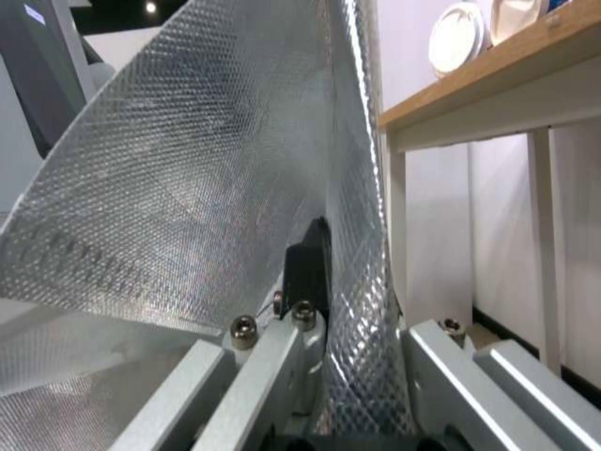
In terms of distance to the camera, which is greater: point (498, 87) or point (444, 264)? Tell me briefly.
Out of point (498, 87) and point (444, 264), the one further from the camera is point (444, 264).

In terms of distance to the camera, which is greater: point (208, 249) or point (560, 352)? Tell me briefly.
Out of point (208, 249) and point (560, 352), the one further from the camera is point (560, 352).

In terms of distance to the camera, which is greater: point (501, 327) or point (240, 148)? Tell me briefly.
Out of point (501, 327) and point (240, 148), the one further from the camera is point (501, 327).

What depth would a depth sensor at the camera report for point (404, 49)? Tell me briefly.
Point (404, 49) is at a depth of 124.2 cm.

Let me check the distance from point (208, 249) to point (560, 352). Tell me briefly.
The vector from point (208, 249) to point (560, 352) has a length of 127.4 cm.

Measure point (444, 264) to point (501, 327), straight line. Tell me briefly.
Taking depth into account, point (444, 264) and point (501, 327) are 29.4 cm apart.

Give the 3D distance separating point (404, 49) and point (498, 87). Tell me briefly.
The Euclidean distance from point (404, 49) to point (498, 87) measures 96.6 cm.

